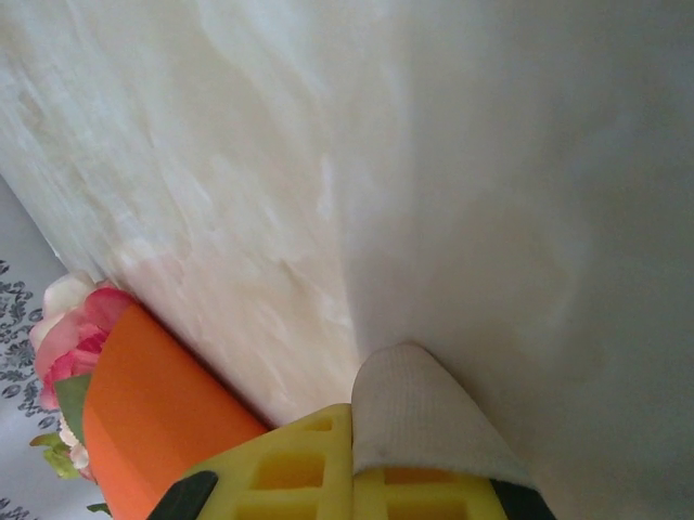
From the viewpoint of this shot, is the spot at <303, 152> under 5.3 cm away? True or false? False
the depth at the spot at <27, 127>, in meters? 0.190 m
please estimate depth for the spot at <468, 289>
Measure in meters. 0.064 m
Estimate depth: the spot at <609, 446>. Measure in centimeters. 6.3 cm
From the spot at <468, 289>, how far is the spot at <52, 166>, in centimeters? 21.4 cm
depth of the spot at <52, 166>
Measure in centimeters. 20.0 cm
